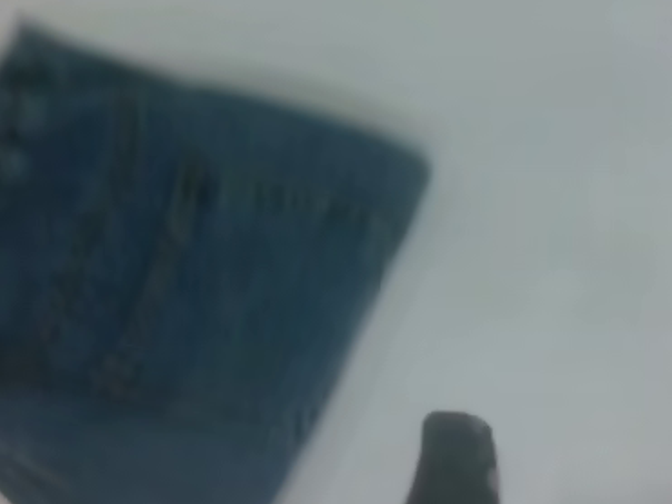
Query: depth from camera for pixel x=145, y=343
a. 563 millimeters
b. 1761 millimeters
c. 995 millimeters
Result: a
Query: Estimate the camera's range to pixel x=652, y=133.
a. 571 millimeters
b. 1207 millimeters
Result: a
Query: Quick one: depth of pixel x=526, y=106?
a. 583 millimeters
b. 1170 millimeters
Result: a
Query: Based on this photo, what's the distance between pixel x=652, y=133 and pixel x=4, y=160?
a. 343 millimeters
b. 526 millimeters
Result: a
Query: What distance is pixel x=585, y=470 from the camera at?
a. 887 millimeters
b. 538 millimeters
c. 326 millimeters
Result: b
